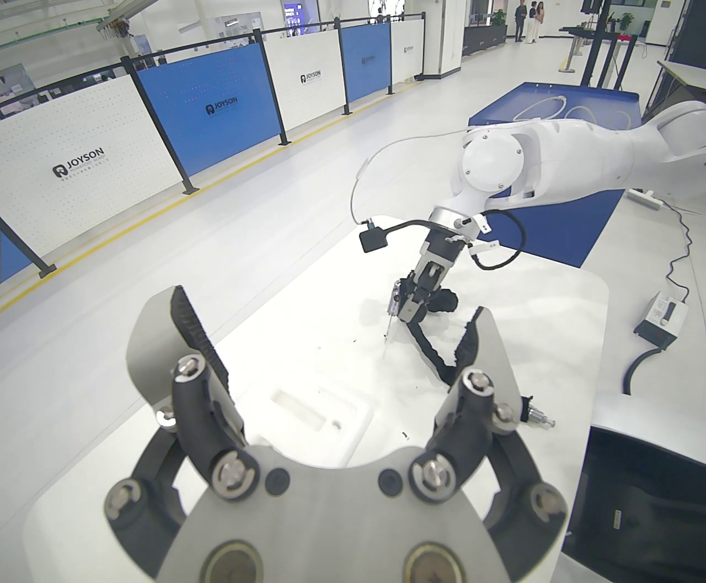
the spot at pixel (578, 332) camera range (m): 0.4
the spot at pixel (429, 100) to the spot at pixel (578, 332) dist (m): 4.7
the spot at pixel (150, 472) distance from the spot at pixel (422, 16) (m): 6.5
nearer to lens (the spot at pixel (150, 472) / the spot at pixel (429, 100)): spot at pixel (150, 472)
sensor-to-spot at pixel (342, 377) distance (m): 0.4
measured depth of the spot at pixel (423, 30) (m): 4.4
